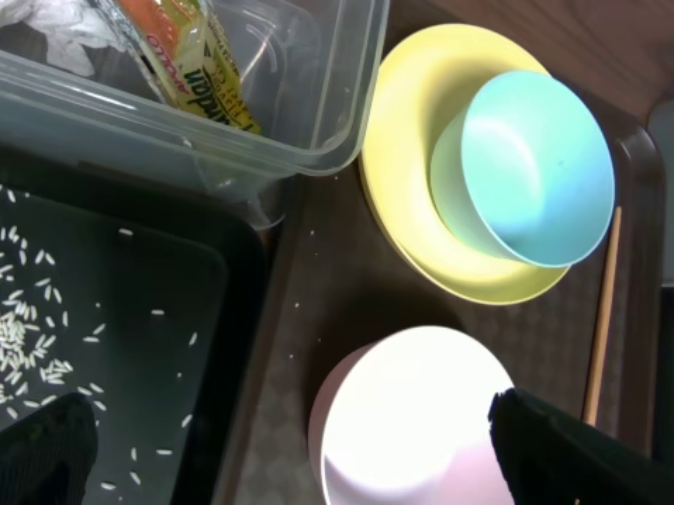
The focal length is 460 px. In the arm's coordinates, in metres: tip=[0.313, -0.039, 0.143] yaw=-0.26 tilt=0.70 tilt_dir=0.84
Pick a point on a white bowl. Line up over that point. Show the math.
White bowl: pixel (401, 449)
Spot straight below the gripper: (182, 362)
Gap right in the image ~ 0.126 m
Gap up in the image ~ -0.051 m
Image right, in the arm's axes = (cos(yaw), sin(yaw)) = (cos(-0.26), sin(-0.26)) = (0.966, -0.257)
Image up, in the arm's axes = (-sin(yaw), cos(yaw)) = (0.257, 0.966)
Move = gap right * image right + gap up * image up = 0.126 * (0.966, -0.257) + (-0.051) * (0.257, 0.966) = (0.109, -0.082) m
Goal = tip + move = (0.313, -0.039) + (0.109, -0.082) = (0.422, -0.121) m
Distance to move = sqrt(0.109**2 + (-0.082)**2) = 0.136 m
Already lined up (within 0.02 m)? 0.136 >= 0.02, so no
